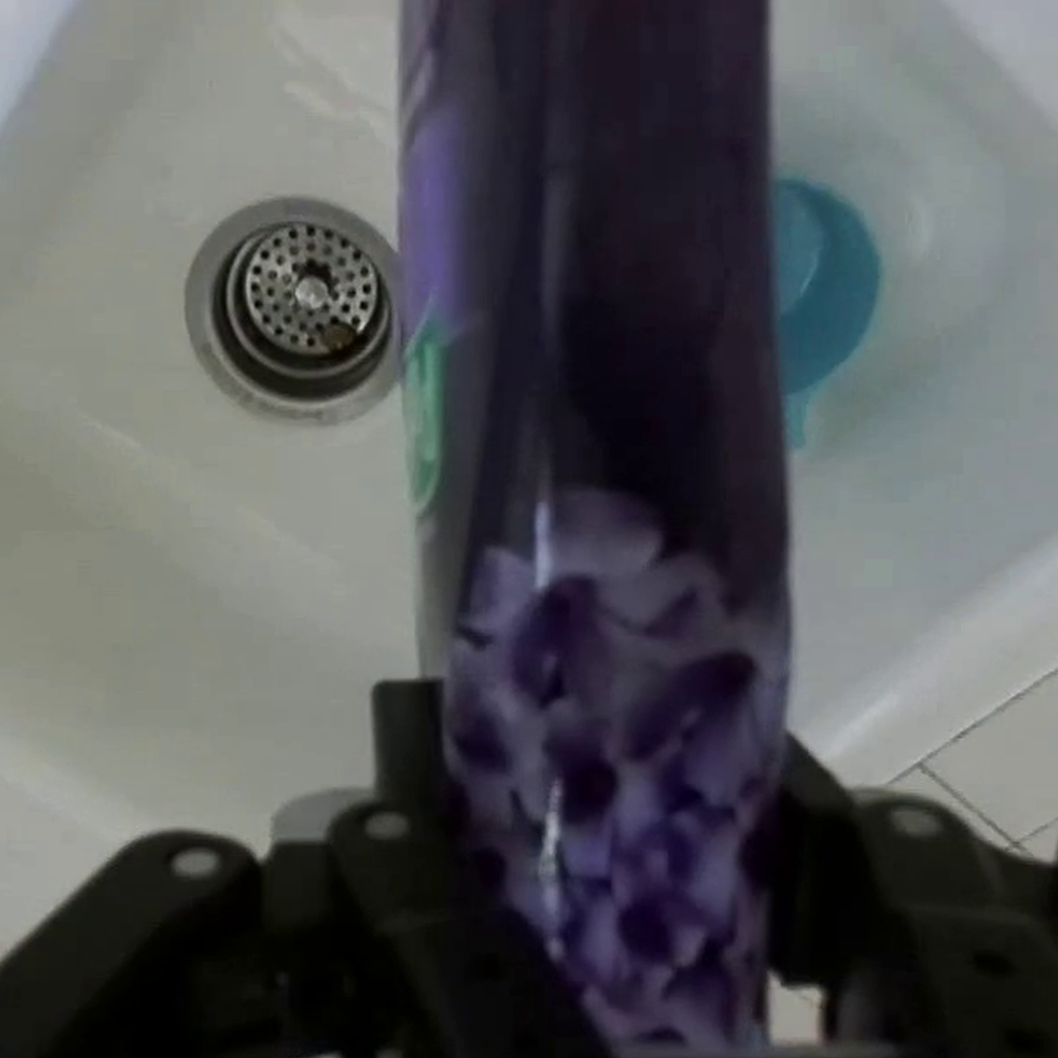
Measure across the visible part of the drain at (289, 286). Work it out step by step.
Real span: about 10.8 cm
Opposite edges: (289, 199), (289, 419)
Span in the image = 419 - 199 = 220 px
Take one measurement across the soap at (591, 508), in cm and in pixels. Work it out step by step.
Real span: about 3.7 cm
Opposite edges: (417, 515), (786, 501)
Span in the image = sqrt((786 - 417)^2 + (515 - 501)^2) = 369 px
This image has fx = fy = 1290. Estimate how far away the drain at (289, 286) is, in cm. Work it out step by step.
Distance = focal length * real span / span in the image = 1290 * 10.8 / 220 = 63.3 cm
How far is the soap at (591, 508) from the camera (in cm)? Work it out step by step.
Distance = focal length * real span / span in the image = 1290 * 3.7 / 369 = 12.9 cm
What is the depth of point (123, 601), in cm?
65.1
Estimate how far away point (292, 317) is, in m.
0.63
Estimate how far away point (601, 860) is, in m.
0.13
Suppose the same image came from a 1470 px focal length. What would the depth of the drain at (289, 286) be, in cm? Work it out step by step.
Distance = focal length * real span / span in the image = 1470 * 10.8 / 220 = 72.2 cm
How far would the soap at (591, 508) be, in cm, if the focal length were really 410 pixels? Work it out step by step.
Distance = focal length * real span / span in the image = 410 * 3.7 / 369 = 4.1 cm
